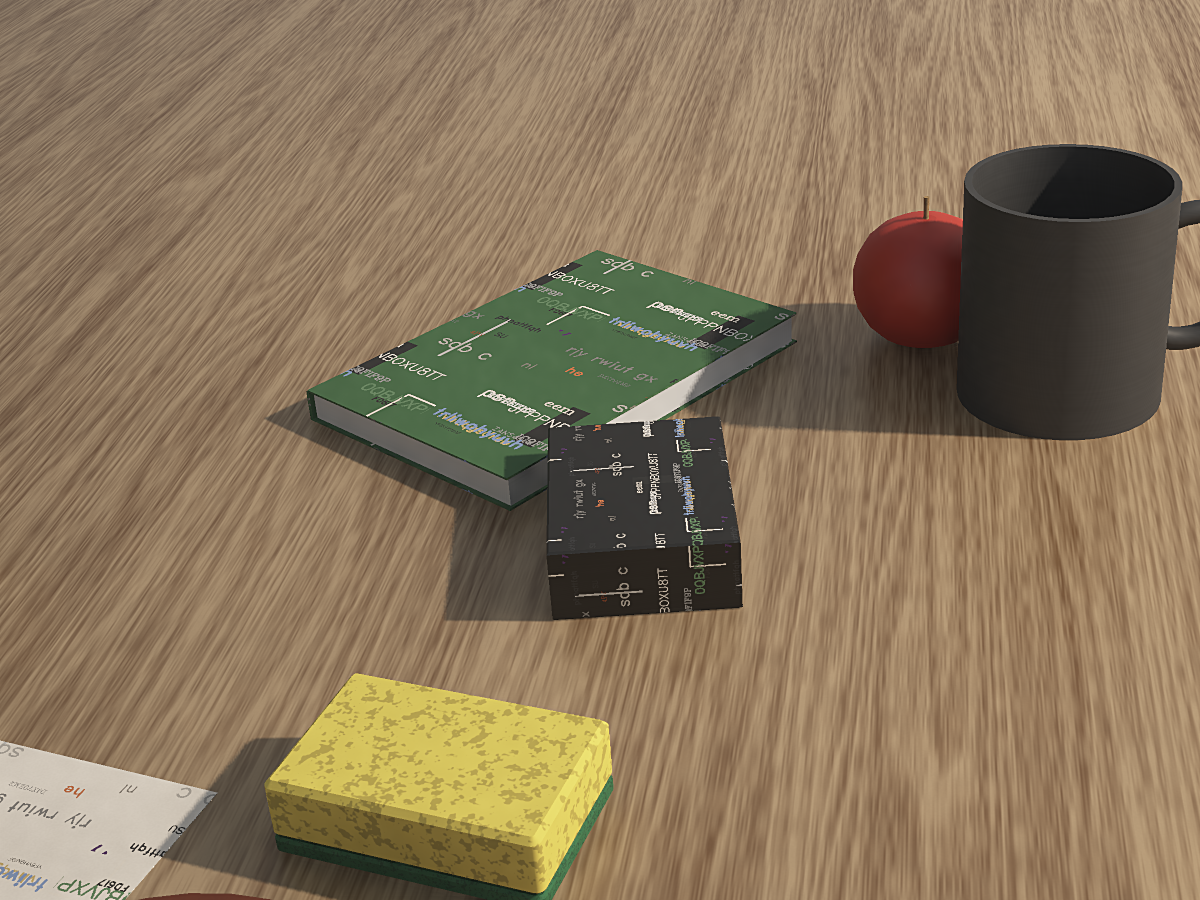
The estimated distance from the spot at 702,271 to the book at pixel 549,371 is 151 millimetres.
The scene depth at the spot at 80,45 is 1335 millimetres.
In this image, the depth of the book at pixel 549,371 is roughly 779 millimetres.
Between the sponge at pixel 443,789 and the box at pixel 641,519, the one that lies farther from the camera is the box.
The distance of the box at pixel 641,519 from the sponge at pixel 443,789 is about 154 millimetres.
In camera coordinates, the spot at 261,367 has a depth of 837 millimetres.
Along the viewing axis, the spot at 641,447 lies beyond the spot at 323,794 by 163 millimetres.
